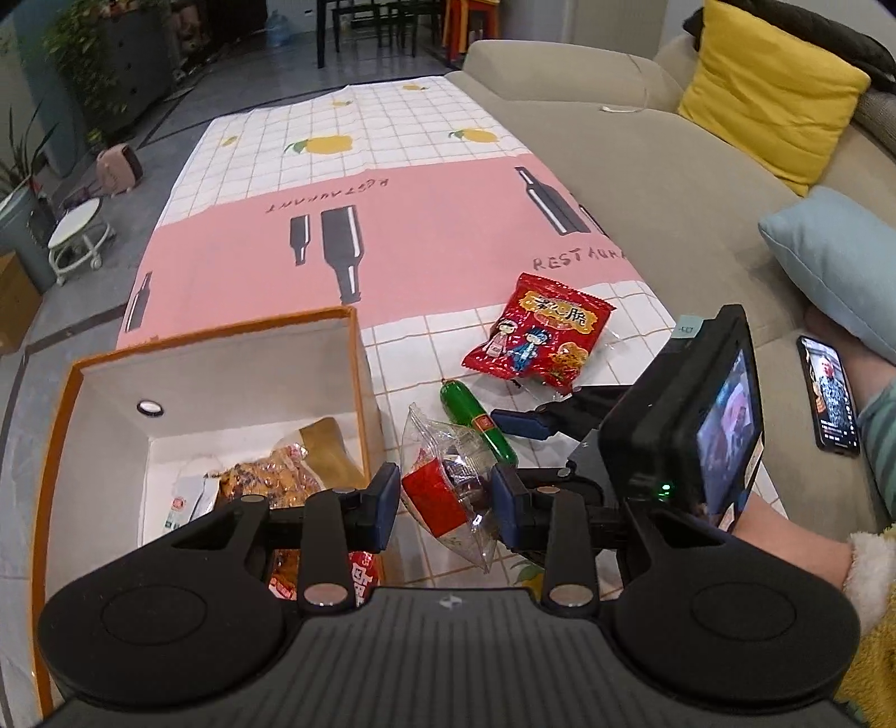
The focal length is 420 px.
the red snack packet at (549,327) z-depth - 0.316 m
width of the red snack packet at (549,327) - 0.074 m
